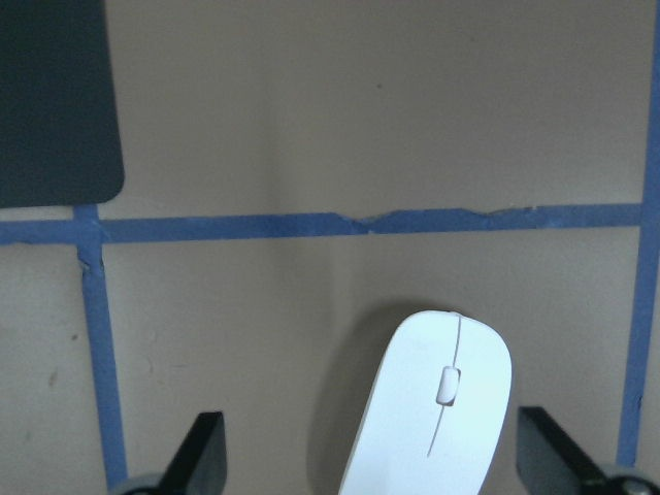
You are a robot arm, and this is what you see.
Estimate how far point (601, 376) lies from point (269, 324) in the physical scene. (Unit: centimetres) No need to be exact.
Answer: The distance is about 15 cm.
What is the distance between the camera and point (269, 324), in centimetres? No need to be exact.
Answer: Its depth is about 21 cm.
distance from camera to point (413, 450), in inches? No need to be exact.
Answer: It's roughly 8 in from the lens.
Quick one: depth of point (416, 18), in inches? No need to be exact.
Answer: It's 7 in away.
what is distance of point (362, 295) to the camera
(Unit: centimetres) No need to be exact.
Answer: It's about 21 cm away.
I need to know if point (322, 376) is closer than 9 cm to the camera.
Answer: No.
